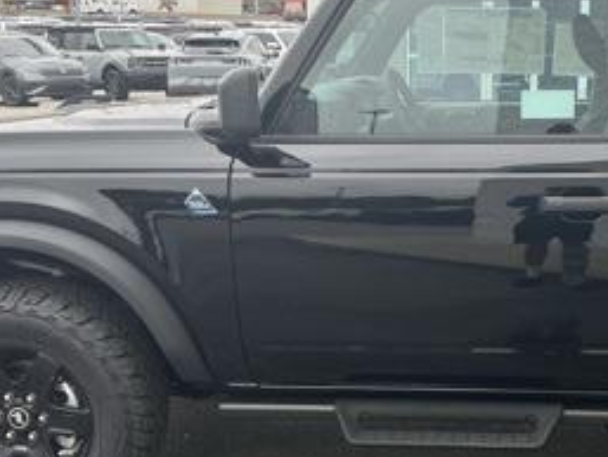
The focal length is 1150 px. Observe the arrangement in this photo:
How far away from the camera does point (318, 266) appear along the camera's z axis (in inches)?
140

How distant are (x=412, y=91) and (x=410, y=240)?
0.47 metres

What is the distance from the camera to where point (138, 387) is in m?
3.73

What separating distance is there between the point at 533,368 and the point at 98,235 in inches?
55.7

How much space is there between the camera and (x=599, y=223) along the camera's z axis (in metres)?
3.30

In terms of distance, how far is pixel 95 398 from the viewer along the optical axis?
374 centimetres

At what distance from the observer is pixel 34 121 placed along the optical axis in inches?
172

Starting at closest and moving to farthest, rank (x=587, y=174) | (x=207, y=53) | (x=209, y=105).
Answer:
(x=587, y=174) → (x=209, y=105) → (x=207, y=53)

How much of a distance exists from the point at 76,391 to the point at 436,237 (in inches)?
50.5

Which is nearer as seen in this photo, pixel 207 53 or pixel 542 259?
pixel 542 259

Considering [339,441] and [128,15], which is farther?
[128,15]

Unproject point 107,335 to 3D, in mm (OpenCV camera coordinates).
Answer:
(-612, 339, 3748)

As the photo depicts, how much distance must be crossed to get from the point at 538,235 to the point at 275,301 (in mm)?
844

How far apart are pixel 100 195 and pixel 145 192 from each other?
15cm

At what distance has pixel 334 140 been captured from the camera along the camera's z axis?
11.7 ft

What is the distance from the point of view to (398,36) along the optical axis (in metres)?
3.57

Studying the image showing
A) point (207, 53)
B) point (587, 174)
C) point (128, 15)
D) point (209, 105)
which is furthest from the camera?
point (128, 15)

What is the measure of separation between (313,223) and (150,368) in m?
0.76

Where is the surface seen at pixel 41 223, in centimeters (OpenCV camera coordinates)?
(-82, -1, 379)

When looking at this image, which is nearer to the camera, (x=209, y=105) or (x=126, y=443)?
(x=126, y=443)

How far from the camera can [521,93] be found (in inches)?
135

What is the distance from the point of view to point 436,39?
3538 mm

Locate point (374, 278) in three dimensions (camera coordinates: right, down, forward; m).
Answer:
(0.22, 0.15, 3.52)
